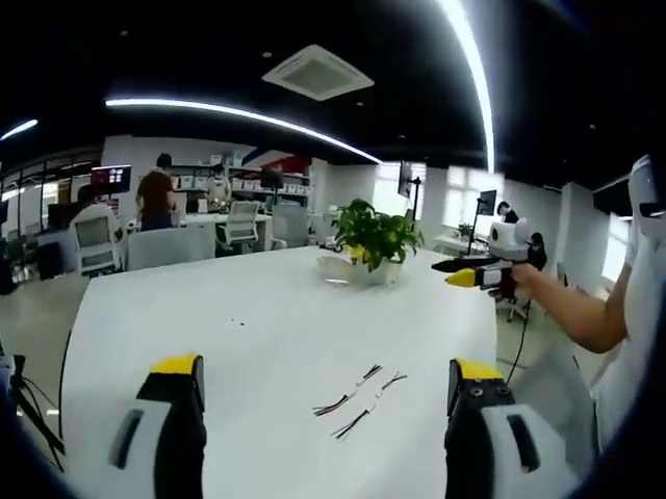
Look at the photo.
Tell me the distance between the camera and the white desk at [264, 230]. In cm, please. 316.1
